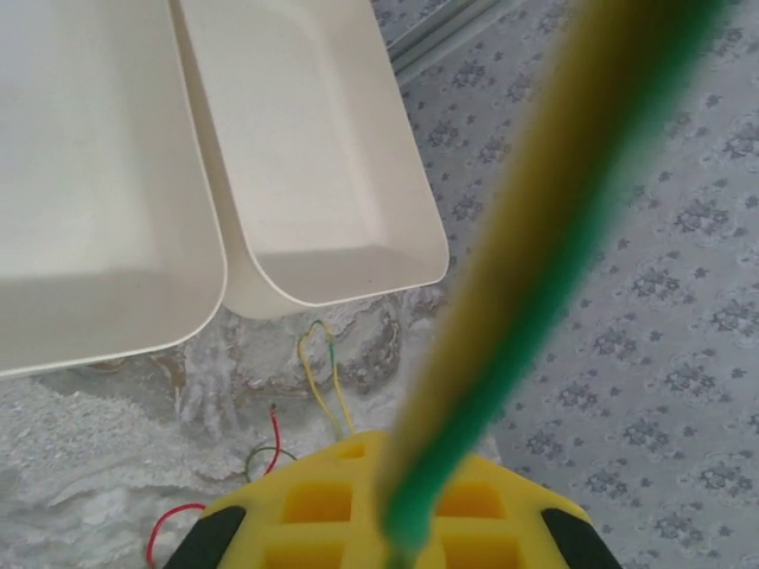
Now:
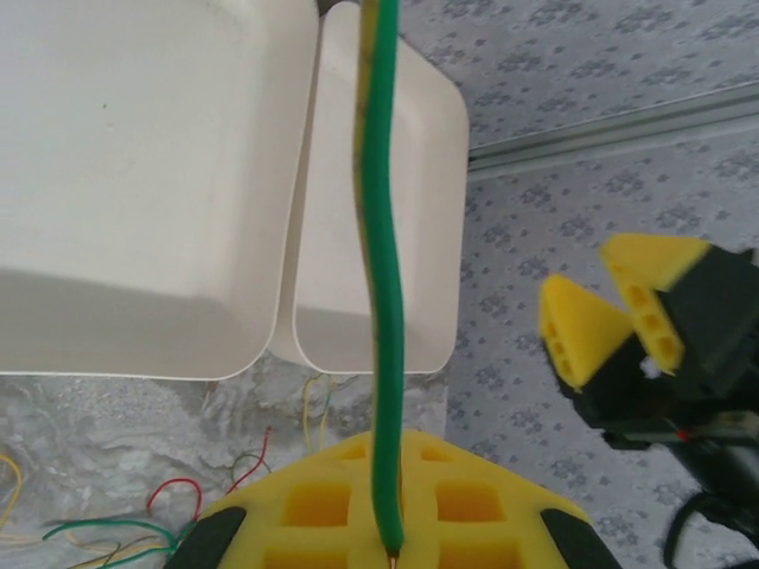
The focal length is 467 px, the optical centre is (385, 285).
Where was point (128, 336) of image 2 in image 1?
[27, 342]
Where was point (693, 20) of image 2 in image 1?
out of view
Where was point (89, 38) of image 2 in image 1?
out of view
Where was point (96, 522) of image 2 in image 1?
out of view
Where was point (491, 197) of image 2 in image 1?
[421, 98]
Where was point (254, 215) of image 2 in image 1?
[149, 142]
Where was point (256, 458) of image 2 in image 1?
[272, 449]
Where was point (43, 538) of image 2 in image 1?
out of view
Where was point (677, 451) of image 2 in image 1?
moved
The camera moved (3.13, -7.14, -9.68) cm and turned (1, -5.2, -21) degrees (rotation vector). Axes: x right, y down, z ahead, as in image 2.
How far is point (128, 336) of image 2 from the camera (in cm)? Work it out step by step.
In image 1: (27, 342)
Lens distortion: small
With the camera's turn undone = (27, 342) rotated by (-1, 5.2, 21) degrees = (91, 230)
Shift in y = 230 − 336 = -106 px
Pixels from centre = 230 − 285 = -55 px
Depth = (focal length × move down − pixels from centre × move ahead) / shift = (467 × (-7.14) − (-55) × (-9.68)) / (-106) = (-3334.38 − 532.4) / (-106) = -3866.78 / (-106) = 36.5 cm
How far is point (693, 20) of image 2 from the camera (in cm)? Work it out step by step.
In image 1: out of view, so can't triangulate
Depth by eye ≈ 44.9 cm
